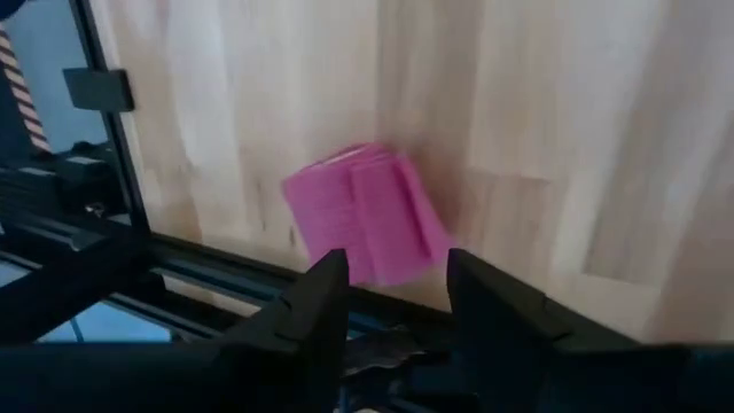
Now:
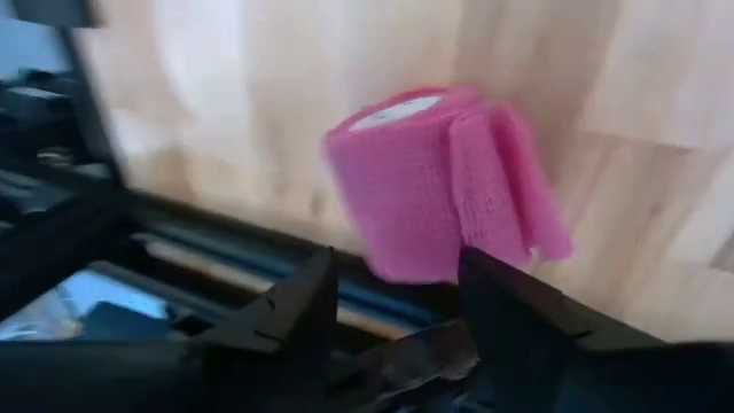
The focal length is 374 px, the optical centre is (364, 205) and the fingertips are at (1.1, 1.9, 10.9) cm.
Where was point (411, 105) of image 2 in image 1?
[342, 156]
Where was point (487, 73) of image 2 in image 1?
[398, 131]
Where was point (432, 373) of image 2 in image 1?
[368, 364]
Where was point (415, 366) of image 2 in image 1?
[358, 359]
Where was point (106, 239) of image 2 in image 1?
[127, 272]
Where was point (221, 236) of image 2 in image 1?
[218, 267]
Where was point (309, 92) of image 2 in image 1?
[280, 152]
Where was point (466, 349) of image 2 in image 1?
[401, 348]
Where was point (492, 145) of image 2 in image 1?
[393, 182]
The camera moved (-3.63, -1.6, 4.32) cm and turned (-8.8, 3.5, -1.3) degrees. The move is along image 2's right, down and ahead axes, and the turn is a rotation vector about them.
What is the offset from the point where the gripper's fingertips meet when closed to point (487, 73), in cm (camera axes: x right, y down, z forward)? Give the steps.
In image 1: (398, 131)
Lens distortion: small
With the camera's turn undone = (398, 131) rotated by (8.8, -3.5, 1.3) degrees = (378, 70)
Disparity in x = 378 − 487 = -109 px
Pixels from centre = 378 − 364 = 14 px
Depth = (focal length × move right − pixels from centre × move ahead) / disparity = (374 × (-3.63) − 14 × 4.32) / (-109) = (-1357.62 − 60.48) / (-109) = -1418.1 / (-109) = 13.0 cm
Right of the camera = (x − centre x) × depth / focal length = (487 − 364) × 13.0 / 374 = 4.3 cm
Down from the camera = (y − centre y) × depth / focal length = (73 − 205) × 13.0 / 374 = -4.6 cm
From the fingertips = (right, down, depth) − fingertips = (4.3, -4.6, 13.0) − (1.1, 1.9, 10.9) = (3.2, -6.5, 2.1) cm
If I closed now, would that point be between the fingertips? no
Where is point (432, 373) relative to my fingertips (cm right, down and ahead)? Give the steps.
In image 1: (368, 364)
Lens distortion: small
With the camera's turn undone = (368, 364) rotated by (8.8, -3.5, 1.3) degrees = (343, 300)
Disparity in x = 343 − 432 = -89 px
Pixels from centre = 343 − 364 = -21 px
Depth = (focal length × move right − pixels from centre × move ahead) / disparity = (374 × (-3.63) − (-21) × 4.32) / (-89) = (-1357.62 − (-90.72)) / (-89) = -1266.9 / (-89) = 14.2 cm
Right of the camera = (x − centre x) × depth / focal length = (432 − 364) × 14.2 / 374 = 2.6 cm
Down from the camera = (y − centre y) × depth / focal length = (373 − 205) × 14.2 / 374 = 6.4 cm
From the fingertips = (right, down, depth) − fingertips = (2.6, 6.4, 14.2) − (1.1, 1.9, 10.9) = (1.5, 4.5, 3.3) cm
If I closed now, would that point be between the fingertips? no
